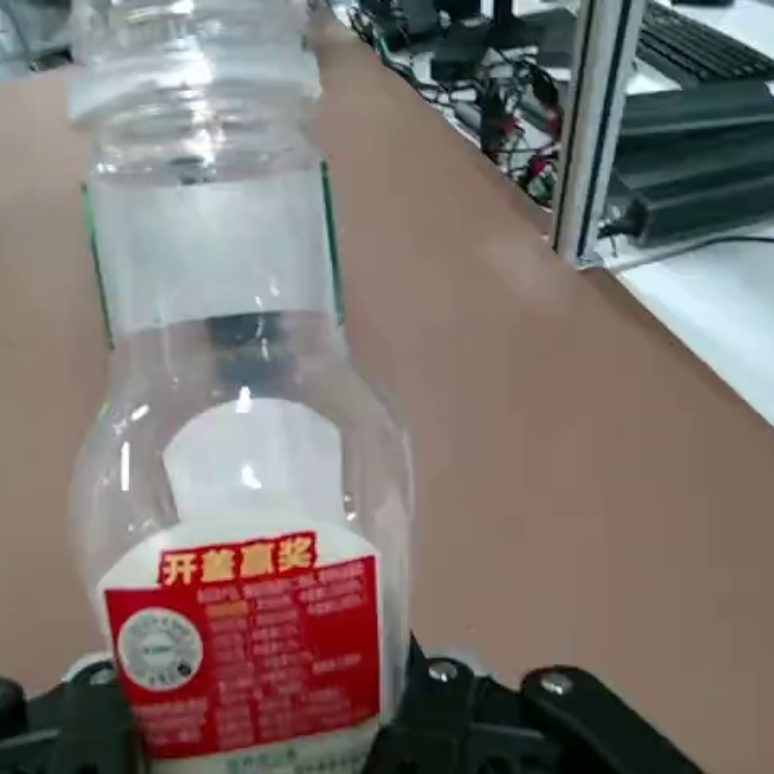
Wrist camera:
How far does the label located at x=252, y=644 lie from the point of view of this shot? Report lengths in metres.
0.089 metres

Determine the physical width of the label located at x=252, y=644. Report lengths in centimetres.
3.7 centimetres

